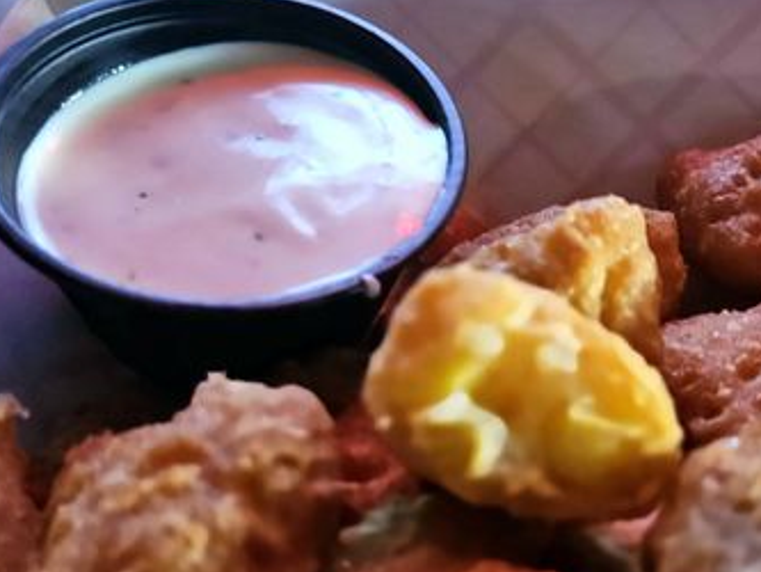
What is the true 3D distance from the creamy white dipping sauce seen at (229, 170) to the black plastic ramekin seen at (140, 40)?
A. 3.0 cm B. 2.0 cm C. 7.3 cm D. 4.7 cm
A.
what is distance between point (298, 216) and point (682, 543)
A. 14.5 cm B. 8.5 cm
B.
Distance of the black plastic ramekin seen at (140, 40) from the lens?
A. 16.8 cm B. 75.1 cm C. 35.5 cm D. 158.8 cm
C.
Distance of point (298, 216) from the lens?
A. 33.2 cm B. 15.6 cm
A.
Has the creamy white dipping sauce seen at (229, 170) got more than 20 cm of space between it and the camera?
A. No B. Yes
B.
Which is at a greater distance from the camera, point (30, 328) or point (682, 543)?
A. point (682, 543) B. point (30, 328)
B.
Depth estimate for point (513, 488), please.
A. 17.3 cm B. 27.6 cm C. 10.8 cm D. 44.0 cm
B.
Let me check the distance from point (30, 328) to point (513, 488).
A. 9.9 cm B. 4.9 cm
A.
